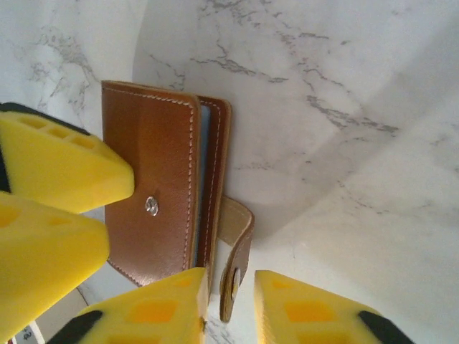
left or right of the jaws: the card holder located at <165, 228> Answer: Left.
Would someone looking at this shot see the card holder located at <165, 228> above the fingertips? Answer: Yes.
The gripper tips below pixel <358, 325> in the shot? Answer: No.
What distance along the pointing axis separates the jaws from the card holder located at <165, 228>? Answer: Around 36mm.
